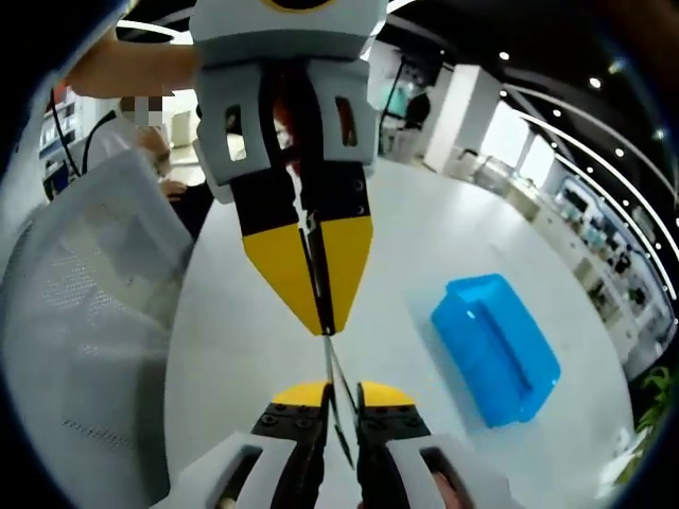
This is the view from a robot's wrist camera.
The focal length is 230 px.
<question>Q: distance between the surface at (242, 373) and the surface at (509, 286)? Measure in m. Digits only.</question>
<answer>0.333</answer>
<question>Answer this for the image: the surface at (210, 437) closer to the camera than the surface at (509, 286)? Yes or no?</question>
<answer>Yes</answer>
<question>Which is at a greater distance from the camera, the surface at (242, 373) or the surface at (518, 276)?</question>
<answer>surface at (518, 276)</answer>
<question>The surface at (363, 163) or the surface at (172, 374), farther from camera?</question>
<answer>surface at (172, 374)</answer>
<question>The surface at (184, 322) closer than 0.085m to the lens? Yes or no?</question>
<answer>No</answer>
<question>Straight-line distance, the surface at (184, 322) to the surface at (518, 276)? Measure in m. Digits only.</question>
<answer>0.589</answer>
